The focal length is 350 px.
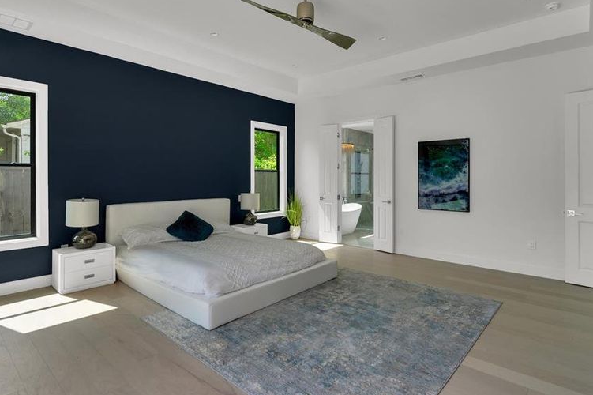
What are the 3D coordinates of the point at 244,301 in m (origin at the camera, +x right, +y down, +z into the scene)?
(-0.48, 0.94, 3.19)

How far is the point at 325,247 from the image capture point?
6.41m

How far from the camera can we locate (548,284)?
4.37 m

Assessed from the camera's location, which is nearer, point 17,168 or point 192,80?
point 17,168

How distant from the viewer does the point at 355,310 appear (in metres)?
3.44

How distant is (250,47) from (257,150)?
2.20m

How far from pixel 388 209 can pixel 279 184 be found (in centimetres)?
225

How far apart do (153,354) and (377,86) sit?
5169mm

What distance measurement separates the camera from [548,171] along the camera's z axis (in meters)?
4.62

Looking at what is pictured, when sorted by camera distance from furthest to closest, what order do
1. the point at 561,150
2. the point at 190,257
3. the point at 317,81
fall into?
1. the point at 317,81
2. the point at 561,150
3. the point at 190,257

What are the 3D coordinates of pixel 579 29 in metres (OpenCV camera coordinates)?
(3.03, -1.81, 3.87)

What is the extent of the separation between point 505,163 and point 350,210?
3.42m

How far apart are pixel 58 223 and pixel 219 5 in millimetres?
3093

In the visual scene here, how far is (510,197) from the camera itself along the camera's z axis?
4920 mm

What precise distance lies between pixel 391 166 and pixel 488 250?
1851 millimetres

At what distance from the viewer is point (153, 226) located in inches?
178

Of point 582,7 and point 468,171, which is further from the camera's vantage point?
point 468,171

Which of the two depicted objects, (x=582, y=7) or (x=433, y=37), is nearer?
(x=582, y=7)

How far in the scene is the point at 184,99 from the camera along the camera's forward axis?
5199 millimetres

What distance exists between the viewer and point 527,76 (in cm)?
468

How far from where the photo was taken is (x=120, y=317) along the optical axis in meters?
3.11

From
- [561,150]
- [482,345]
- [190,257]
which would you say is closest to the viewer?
[482,345]

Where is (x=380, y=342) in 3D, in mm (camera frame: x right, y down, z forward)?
(648, 1122, 2810)
